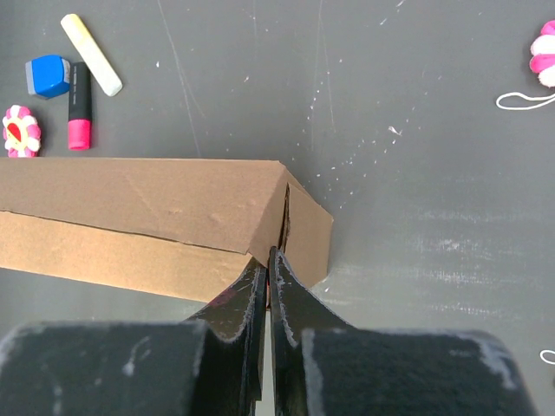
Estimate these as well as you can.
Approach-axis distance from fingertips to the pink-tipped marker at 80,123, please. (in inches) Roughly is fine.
10 in.
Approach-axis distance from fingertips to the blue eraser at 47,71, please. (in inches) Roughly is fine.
12 in.
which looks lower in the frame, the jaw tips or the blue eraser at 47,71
The jaw tips.
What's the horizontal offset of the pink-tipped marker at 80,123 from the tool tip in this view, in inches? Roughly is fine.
9 in left.
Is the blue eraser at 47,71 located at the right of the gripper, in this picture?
No.
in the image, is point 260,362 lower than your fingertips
Yes.
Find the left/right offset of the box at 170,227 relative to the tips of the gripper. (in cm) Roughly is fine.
5 cm left.
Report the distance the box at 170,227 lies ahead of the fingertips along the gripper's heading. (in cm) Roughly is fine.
2 cm.
